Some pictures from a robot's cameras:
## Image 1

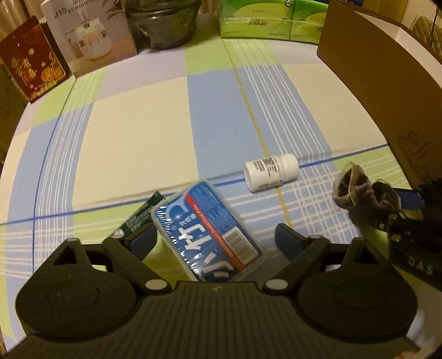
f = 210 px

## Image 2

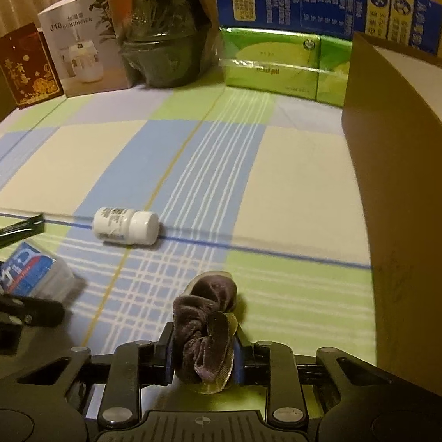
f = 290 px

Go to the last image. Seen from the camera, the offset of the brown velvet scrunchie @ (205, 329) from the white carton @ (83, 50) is 7.5 inches right, 14.4 inches down and 8.7 inches back.
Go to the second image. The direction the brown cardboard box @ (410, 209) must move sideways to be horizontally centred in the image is left.
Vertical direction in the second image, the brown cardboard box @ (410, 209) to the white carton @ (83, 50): up.
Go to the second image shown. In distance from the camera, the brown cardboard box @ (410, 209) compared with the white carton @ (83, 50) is closer.
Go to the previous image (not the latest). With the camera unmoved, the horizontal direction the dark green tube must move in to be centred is right.
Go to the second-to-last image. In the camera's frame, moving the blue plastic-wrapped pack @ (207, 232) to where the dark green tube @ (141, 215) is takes 2.4 inches left, 0.2 inches up and 1.3 inches forward.
